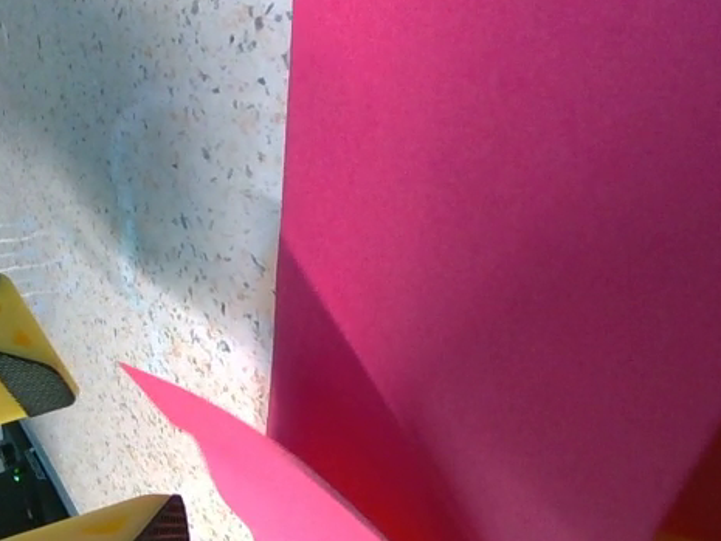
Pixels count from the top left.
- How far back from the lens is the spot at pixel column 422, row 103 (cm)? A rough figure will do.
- 10 cm.
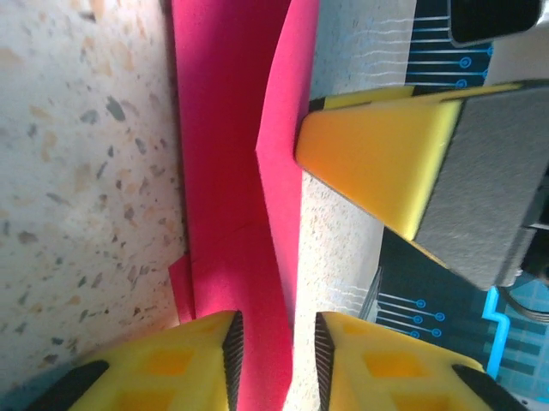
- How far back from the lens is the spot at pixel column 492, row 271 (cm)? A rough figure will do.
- 9 cm.
